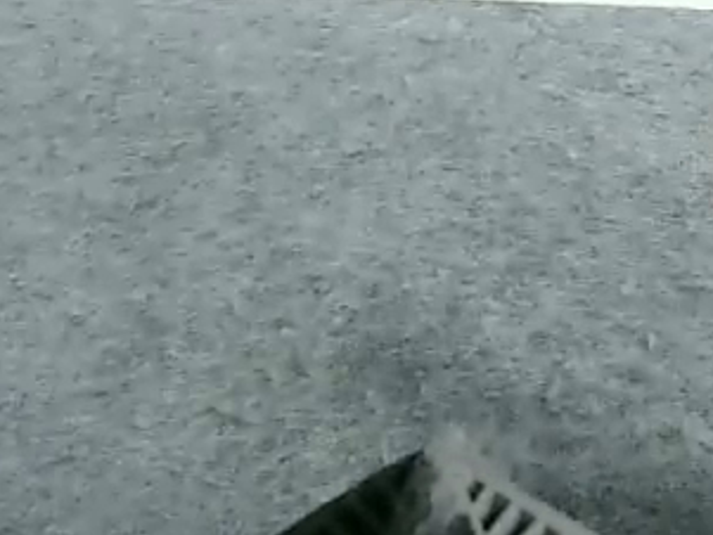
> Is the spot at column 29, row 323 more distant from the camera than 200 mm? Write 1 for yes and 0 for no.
1
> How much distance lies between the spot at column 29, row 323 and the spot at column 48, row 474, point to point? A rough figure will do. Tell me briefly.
Looks like 58 mm.
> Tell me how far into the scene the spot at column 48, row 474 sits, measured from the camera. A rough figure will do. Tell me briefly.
The depth is 266 mm.
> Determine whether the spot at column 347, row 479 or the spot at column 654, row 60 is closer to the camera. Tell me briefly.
That's the spot at column 347, row 479.
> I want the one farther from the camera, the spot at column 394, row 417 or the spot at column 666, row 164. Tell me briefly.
Farther: the spot at column 666, row 164
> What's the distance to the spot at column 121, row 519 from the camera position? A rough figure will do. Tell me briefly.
Looks like 253 mm.
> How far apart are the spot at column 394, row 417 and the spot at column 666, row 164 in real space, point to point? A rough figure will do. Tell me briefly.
I'd say 144 mm.
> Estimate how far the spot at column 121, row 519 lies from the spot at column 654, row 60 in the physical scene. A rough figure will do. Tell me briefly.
I get 265 mm.
